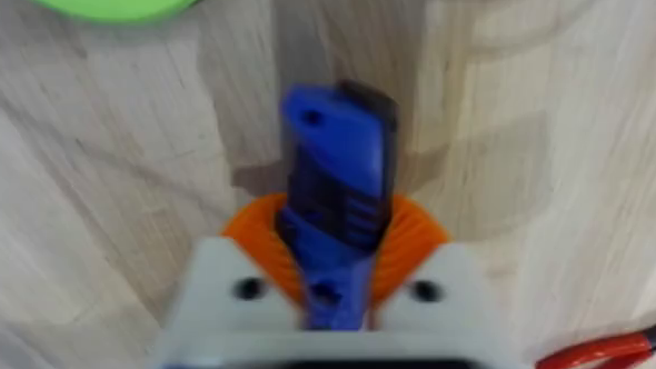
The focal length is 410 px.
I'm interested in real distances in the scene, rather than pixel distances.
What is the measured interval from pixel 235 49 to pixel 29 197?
0.129 meters

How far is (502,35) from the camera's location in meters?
0.169

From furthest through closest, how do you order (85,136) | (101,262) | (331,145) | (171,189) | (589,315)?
(589,315) → (101,262) → (171,189) → (85,136) → (331,145)

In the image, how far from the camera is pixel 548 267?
267 mm

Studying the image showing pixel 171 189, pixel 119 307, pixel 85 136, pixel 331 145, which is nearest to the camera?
pixel 331 145

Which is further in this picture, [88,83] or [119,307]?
[119,307]

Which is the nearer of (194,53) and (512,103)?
(194,53)

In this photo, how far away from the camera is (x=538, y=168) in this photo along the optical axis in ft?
0.704

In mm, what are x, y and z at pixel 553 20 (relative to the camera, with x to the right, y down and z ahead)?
(93, -68, 167)

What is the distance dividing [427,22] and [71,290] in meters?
0.244

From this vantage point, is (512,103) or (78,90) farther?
(512,103)

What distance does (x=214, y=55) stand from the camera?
6.46 inches

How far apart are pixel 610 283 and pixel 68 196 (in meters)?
0.342

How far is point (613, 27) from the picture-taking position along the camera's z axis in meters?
0.171

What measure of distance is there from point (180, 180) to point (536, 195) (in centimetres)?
19.0

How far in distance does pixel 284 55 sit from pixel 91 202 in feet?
0.407

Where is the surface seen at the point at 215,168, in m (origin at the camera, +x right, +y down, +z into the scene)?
(-0.055, -0.008, 0.197)

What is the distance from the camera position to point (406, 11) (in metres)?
0.160

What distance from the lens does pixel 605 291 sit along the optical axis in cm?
28.9

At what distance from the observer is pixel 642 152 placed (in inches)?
8.43

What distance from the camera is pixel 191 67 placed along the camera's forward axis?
0.166m

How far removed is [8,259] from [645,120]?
341 mm

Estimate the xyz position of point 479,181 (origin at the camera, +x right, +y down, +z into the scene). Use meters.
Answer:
(0.081, -0.001, 0.216)
